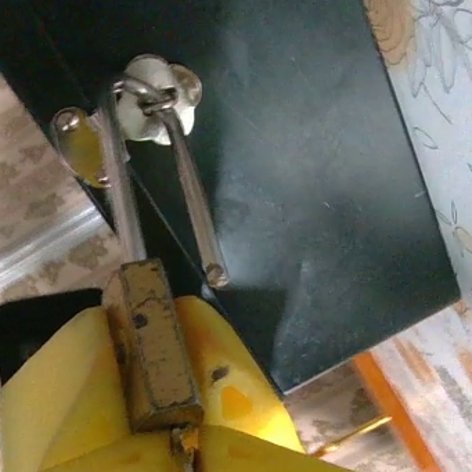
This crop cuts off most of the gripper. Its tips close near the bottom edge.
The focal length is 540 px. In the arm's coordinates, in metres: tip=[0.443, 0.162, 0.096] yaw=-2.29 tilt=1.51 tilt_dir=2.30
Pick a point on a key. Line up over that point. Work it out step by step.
Key: at (177, 446)
Spot straight below the gripper: (259, 416)
Gap right in the picture: about -0.007 m
Gap up in the picture: about 0.010 m, after correcting for the viewing angle (in raw pixels, the point is below the landing spot)
Picture right, in the arm's axes = (cos(yaw), sin(yaw)) = (cos(-2.29), sin(-2.29)) = (-0.659, -0.752)
Picture up, in the arm's axes = (-sin(yaw), cos(yaw)) = (0.752, -0.659)
Move = gap right * picture right + gap up * picture up = -0.007 * (-0.659, -0.752) + 0.010 * (0.752, -0.659) = (0.012, -0.001) m
New position = tip + move = (0.443, 0.162) + (0.012, -0.001) = (0.455, 0.161) m
Length of the move = sqrt(0.012^2 + (-0.001)^2) = 0.012 m
Lined up before moving (within 0.02 m)? 0.012 < 0.02, so yes
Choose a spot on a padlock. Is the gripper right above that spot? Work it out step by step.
Padlock: at (150, 345)
Spot straight below the gripper: (259, 416)
Gap right in the picture: about -0.021 m
Gap up in the picture: about 0.001 m
Picture right, in the arm's axes = (cos(yaw), sin(yaw)) = (cos(-2.29), sin(-2.29)) = (-0.659, -0.752)
Picture up, in the arm's axes = (-sin(yaw), cos(yaw)) = (0.752, -0.659)
Move = gap right * picture right + gap up * picture up = -0.021 * (-0.659, -0.752) + 0.001 * (0.752, -0.659) = (0.015, 0.015) m
New position = tip + move = (0.443, 0.162) + (0.015, 0.015) = (0.458, 0.177) m
Length of the move = sqrt(0.015^2 + 0.015^2) = 0.021 m
Lined up (within 0.02 m)? 0.021 >= 0.02, so no
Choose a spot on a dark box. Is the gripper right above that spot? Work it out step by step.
Dark box: at (285, 122)
Spot straight below the gripper: (259, 416)
Gap right in the picture: about -0.031 m, after correcting for the viewing angle (in raw pixels, the point is right of the landing spot)
Gap up in the picture: about -0.062 m, after correcting for the viewing angle (in raw pixels, the point is above the landing spot)
Picture right, in the arm's axes = (cos(yaw), sin(yaw)) = (cos(-2.29), sin(-2.29)) = (-0.659, -0.752)
Picture up, in the arm's axes = (-sin(yaw), cos(yaw)) = (0.752, -0.659)
Move = gap right * picture right + gap up * picture up = -0.031 * (-0.659, -0.752) + (-0.062) * (0.752, -0.659) = (-0.026, 0.064) m
New position = tip + move = (0.443, 0.162) + (-0.026, 0.064) = (0.417, 0.226) m
Length of the move = sqrt((-0.026)^2 + 0.064^2) = 0.069 m
Lined up (within 0.02 m)? 0.069 >= 0.02, so no
